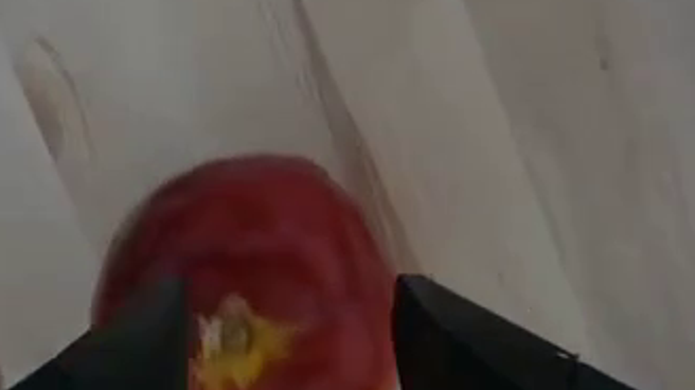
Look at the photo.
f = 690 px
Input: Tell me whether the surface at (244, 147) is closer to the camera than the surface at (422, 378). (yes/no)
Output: No.
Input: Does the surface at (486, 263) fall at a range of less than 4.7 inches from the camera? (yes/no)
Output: No.
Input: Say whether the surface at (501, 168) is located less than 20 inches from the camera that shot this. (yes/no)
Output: Yes.
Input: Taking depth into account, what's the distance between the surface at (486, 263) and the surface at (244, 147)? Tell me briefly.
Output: I'd say 3.4 inches.
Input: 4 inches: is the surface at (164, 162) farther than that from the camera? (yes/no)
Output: Yes.
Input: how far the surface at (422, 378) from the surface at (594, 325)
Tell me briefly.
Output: approx 6.3 inches
